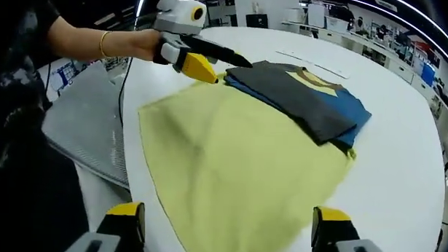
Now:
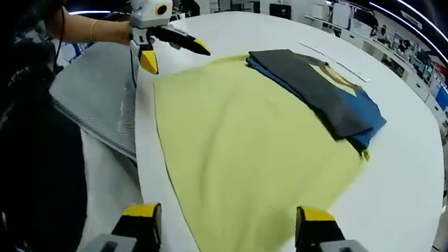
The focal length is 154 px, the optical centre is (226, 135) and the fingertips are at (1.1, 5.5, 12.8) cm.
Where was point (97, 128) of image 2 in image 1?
[90, 162]
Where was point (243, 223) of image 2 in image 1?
[235, 234]
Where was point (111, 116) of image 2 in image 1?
[102, 148]
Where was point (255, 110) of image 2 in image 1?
[234, 128]
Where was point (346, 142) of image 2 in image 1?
[329, 144]
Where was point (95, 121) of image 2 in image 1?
[87, 155]
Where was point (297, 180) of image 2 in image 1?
[282, 188]
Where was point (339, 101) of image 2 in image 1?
[319, 104]
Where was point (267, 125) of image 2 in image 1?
[247, 141]
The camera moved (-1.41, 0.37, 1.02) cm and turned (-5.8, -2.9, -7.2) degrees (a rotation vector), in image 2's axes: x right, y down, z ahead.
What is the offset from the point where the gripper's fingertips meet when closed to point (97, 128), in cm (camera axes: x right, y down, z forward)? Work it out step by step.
In image 1: (90, 162)
Lens distortion: too large to triangulate
Depth ≈ 15.2 cm
Right of the camera ≈ -17.2 cm
Down from the camera ≈ -0.9 cm
From the fingertips = (right, down, depth) - fingertips = (-17.2, -0.9, 15.2) - (1.1, 5.5, 12.8) = (-18.3, -6.4, 2.4) cm
Would the fingertips close on that exact spot? no
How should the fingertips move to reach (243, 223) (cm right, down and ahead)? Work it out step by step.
In image 1: (235, 234)
Lens distortion: too large to triangulate
Depth ≈ 12.7 cm
Right of the camera ≈ 1.7 cm
Down from the camera ≈ 8.3 cm
From the fingertips = (right, down, depth) - fingertips = (1.7, 8.3, 12.7) - (1.1, 5.5, 12.8) = (0.6, 2.8, -0.1) cm
Would the fingertips close on that exact spot? no
